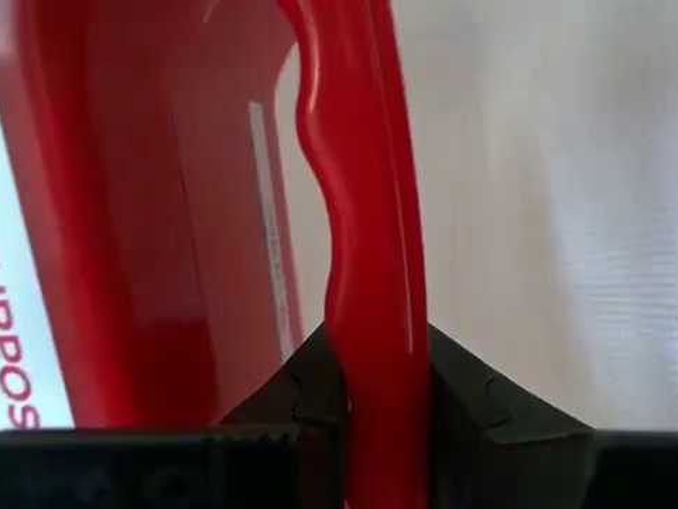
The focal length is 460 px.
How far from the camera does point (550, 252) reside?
349mm

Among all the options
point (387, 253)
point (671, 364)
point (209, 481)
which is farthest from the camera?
point (671, 364)

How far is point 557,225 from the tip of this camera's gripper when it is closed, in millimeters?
292

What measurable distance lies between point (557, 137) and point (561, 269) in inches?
4.06

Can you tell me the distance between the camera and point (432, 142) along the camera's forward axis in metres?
0.354

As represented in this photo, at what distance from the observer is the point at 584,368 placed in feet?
1.113

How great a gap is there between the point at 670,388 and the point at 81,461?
0.410 meters

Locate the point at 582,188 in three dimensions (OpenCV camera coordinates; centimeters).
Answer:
(18.9, -5.1, 35.3)

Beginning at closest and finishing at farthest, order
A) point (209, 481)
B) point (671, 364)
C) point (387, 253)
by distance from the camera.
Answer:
point (209, 481) → point (387, 253) → point (671, 364)

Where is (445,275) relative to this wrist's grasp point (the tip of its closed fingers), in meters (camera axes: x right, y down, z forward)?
(0.070, -0.005, 0.235)

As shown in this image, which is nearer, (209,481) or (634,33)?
(209,481)

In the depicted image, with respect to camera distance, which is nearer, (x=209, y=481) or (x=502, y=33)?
(x=209, y=481)

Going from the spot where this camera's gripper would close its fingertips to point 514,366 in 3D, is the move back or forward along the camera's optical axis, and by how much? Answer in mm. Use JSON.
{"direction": "forward", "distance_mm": 231}

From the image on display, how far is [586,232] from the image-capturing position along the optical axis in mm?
350

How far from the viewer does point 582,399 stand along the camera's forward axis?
33.7 cm

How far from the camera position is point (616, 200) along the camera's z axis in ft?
1.152

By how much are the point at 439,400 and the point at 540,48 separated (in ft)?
1.225

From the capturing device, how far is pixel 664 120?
1.169 feet

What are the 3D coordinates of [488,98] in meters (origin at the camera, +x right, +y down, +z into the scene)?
(0.116, -0.122, 0.357)

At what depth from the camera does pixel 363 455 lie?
0.076 meters

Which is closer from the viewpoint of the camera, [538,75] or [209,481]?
[209,481]

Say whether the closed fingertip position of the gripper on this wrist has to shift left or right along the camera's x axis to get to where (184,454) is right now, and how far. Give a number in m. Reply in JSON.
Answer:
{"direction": "left", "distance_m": 0.022}

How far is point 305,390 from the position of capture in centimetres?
6.7

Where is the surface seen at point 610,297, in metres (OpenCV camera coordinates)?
(0.206, 0.033, 0.344)

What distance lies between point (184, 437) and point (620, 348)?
383 millimetres

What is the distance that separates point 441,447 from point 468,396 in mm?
13

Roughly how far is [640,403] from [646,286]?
0.287 feet
